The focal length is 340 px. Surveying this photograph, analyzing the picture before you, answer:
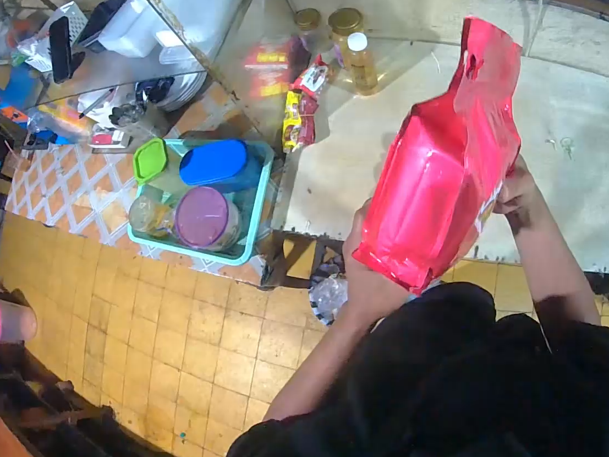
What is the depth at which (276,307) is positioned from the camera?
59.59 inches

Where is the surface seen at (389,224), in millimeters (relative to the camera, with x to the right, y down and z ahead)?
(66, -3, 257)

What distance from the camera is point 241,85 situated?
837 millimetres

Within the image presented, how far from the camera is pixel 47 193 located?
43.37 inches

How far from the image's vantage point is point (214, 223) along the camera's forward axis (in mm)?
744

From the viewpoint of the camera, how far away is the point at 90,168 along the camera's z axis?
3.392ft

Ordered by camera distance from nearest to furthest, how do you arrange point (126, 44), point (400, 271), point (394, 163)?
point (394, 163) < point (400, 271) < point (126, 44)

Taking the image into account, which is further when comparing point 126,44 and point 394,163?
point 126,44

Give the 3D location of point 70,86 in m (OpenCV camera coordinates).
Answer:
(-0.728, -0.417, 0.796)

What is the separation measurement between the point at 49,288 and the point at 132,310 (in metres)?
1.09

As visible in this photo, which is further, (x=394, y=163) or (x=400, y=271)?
(x=400, y=271)

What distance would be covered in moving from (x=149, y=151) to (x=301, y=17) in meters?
0.51

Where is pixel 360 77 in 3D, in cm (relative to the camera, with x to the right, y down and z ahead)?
(12.5, -33.5, 69.9)

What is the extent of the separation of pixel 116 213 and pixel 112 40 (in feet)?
1.91

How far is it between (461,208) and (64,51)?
3.004 ft

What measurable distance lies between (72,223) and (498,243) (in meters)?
1.31

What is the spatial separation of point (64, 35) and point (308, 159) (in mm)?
722

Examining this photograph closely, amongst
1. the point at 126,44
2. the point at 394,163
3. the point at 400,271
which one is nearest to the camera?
the point at 394,163

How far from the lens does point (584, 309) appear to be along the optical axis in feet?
1.02

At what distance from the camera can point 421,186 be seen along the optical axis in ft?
0.73

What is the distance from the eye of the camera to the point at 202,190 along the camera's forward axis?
2.443 feet

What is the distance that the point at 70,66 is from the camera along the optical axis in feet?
2.07
